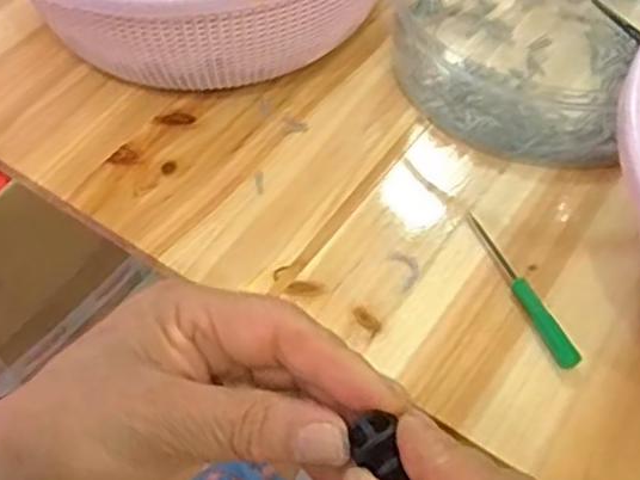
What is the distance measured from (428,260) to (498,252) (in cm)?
3.8

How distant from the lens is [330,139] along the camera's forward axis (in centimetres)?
46.5

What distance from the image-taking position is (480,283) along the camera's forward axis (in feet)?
1.301

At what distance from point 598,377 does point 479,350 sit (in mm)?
54

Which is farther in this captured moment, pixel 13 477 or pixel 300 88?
pixel 300 88

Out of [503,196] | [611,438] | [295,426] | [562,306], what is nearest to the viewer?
[295,426]

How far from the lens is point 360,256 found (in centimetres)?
40.9

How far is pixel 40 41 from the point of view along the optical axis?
53.2 cm

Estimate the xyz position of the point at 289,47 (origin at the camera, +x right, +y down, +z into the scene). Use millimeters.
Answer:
(-18, -111, 452)

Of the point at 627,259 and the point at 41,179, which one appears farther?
the point at 41,179

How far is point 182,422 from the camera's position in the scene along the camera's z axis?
234mm

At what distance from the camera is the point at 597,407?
35.5 centimetres

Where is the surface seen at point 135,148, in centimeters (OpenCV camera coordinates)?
(-11.0, -5.4, 46.2)

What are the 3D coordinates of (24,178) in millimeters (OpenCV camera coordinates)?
(-174, -36, 454)

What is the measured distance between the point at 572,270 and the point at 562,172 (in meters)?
0.067

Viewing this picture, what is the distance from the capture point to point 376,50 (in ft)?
1.675

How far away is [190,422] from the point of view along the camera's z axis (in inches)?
9.20

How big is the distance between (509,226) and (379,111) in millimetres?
111

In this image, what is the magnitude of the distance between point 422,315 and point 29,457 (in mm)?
208

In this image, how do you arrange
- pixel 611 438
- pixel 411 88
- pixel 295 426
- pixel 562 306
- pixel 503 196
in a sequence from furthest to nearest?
pixel 411 88 > pixel 503 196 > pixel 562 306 > pixel 611 438 > pixel 295 426

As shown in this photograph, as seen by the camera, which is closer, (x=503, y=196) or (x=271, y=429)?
(x=271, y=429)

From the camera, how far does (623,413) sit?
0.353 meters

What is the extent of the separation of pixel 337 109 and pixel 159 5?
136 millimetres
